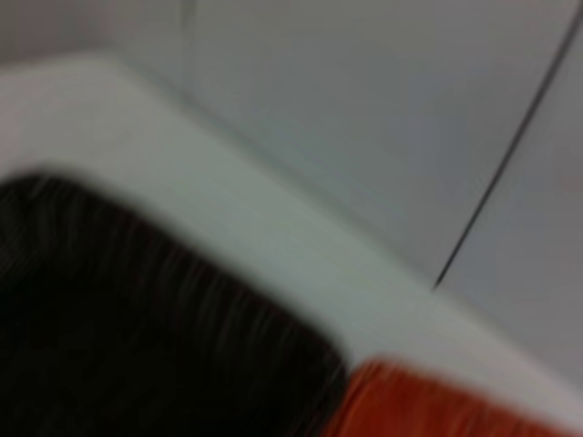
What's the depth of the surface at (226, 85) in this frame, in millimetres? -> approx. 661 millimetres
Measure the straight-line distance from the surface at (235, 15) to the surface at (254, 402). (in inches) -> approx. 16.1 inches
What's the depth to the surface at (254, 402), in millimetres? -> approx. 416 millimetres
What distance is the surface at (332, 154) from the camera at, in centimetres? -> approx. 59.8 centimetres
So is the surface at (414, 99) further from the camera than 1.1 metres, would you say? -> no
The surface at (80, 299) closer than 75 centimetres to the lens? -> yes
